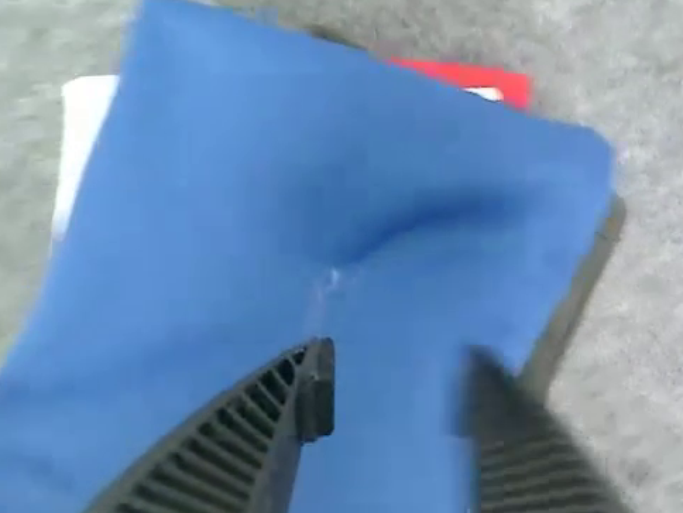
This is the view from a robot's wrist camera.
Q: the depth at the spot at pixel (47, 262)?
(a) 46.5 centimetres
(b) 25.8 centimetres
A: (b)
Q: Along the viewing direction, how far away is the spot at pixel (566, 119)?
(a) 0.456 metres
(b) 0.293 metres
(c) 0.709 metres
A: (b)
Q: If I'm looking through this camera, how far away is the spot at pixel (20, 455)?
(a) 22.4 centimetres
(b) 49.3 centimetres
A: (a)
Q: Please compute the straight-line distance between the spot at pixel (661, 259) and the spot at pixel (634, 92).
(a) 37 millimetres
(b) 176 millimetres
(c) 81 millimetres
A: (c)
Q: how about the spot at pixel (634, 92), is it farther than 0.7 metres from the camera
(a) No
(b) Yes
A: (a)
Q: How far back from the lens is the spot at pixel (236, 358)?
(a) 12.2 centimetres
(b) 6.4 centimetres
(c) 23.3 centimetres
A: (c)
